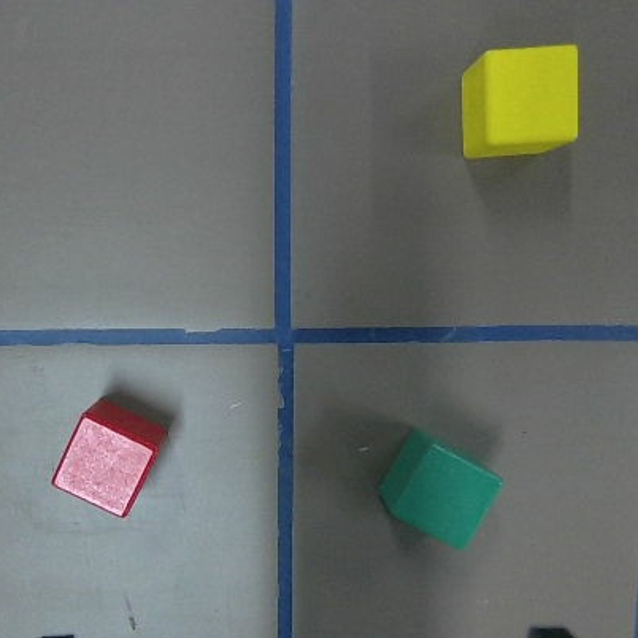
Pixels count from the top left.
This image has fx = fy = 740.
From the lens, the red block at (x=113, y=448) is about 42.3 centimeters away.
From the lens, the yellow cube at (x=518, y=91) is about 39.5 centimeters away.
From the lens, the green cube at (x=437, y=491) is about 42.9 centimeters away.
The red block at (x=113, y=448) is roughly 4.8 centimeters across.
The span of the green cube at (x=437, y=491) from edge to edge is 6.2 centimeters.
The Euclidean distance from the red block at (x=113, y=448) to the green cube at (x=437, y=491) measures 18.9 centimeters.
